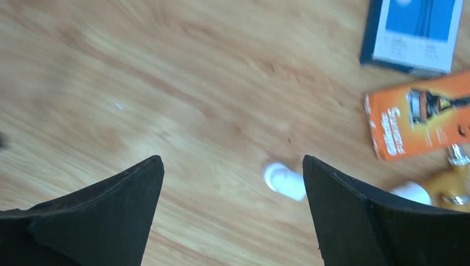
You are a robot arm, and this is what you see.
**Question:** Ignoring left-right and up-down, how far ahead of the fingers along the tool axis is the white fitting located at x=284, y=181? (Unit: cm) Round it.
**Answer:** 6 cm.

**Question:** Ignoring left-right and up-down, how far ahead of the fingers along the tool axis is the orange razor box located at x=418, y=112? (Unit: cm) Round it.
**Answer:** 16 cm.

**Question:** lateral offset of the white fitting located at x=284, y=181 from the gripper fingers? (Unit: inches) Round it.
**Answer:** Right: 3 in.

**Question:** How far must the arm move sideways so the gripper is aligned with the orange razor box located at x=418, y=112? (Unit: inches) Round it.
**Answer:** Right: 11 in.

